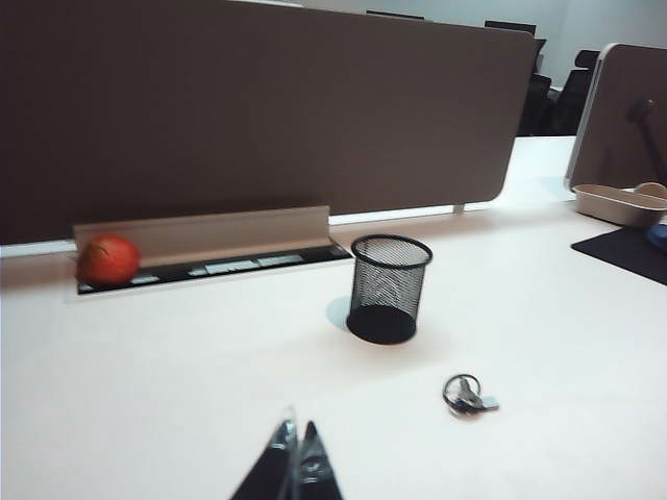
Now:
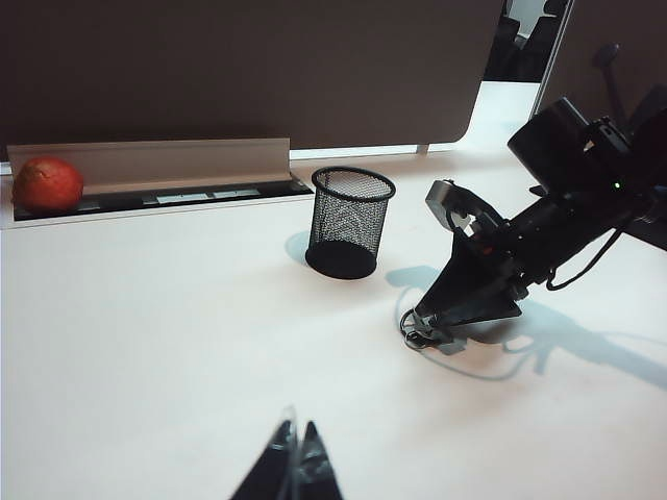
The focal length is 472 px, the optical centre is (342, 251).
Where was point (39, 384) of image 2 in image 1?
[97, 455]
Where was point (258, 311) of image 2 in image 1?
[302, 379]
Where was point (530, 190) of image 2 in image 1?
[572, 246]
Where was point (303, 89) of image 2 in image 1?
[341, 159]
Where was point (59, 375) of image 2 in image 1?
[116, 446]
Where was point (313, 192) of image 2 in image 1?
[352, 257]
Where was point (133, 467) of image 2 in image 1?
out of view
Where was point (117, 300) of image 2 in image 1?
[169, 370]
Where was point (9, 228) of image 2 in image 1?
[74, 301]
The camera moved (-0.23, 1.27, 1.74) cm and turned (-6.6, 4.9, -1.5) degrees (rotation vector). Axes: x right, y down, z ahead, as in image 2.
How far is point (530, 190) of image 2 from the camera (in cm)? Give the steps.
Match in image 1: (572, 246)
Lens distortion: small
With the camera's turn undone = (572, 246) rotated by (6.6, -4.9, 1.5) degrees = (526, 198)
Shift in y = 198 - 190 = 8 px, too small to triangulate
Depth by eye ≈ 85.6 cm
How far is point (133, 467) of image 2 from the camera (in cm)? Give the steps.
Match in image 1: out of view, so can't triangulate
Depth by eye ≈ 29.6 cm
